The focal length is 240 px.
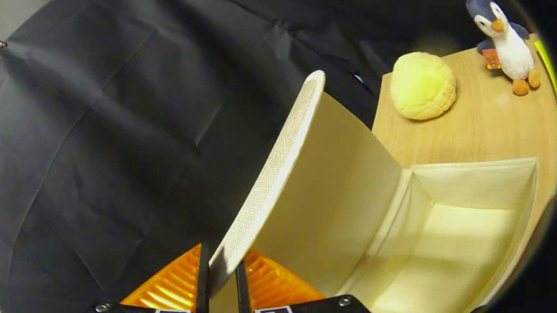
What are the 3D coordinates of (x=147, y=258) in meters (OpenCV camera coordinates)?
(-0.368, 0.360, 0.572)

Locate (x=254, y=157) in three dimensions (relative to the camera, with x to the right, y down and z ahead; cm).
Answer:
(-7.6, 0.4, 75.5)

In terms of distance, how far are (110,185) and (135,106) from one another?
283 millimetres

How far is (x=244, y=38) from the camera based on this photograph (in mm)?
732

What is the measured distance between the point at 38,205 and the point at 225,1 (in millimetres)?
1018

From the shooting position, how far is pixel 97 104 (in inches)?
21.27

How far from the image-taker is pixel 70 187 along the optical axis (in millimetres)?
481

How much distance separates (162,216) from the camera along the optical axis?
60.8 cm

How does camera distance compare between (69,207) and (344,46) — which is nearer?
(69,207)

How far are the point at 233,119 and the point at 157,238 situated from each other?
0.479m

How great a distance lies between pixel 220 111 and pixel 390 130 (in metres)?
0.503

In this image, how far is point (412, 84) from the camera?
1.333ft

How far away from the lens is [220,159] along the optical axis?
70.1 centimetres

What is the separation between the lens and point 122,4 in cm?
57.9

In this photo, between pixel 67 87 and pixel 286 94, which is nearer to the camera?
pixel 67 87

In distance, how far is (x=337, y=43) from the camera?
778mm
